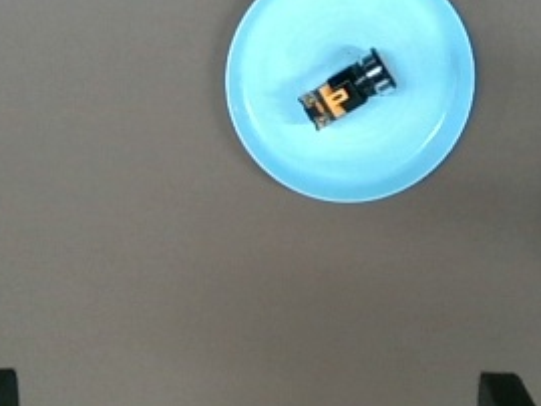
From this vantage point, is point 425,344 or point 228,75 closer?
point 228,75

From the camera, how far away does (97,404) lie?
0.673 m

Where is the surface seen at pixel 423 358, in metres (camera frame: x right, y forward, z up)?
(0.127, 0.659, -0.128)

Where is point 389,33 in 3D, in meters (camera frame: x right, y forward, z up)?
(0.090, 0.576, 0.128)

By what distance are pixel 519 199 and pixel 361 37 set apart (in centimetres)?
18.4

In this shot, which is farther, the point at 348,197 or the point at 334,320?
the point at 334,320

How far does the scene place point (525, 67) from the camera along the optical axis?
0.588 metres

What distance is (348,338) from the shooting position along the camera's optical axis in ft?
2.148

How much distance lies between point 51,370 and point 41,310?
54 mm

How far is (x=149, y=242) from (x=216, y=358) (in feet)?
0.372

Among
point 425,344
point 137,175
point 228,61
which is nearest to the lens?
point 228,61

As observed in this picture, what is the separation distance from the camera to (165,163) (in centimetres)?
61.2

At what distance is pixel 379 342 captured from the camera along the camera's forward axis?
2.150 ft

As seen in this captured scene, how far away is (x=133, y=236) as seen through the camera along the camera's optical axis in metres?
0.630

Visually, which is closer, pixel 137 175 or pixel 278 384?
pixel 137 175

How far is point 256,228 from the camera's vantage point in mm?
627

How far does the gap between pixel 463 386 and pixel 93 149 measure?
0.362m

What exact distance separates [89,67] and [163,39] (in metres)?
0.061

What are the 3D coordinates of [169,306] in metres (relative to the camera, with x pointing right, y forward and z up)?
(-0.081, 0.647, -0.082)

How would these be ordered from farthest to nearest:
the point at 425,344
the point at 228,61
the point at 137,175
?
the point at 425,344
the point at 137,175
the point at 228,61

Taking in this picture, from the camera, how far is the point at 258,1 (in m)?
0.559

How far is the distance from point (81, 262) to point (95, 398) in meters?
0.120

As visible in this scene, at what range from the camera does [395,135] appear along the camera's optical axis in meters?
0.599
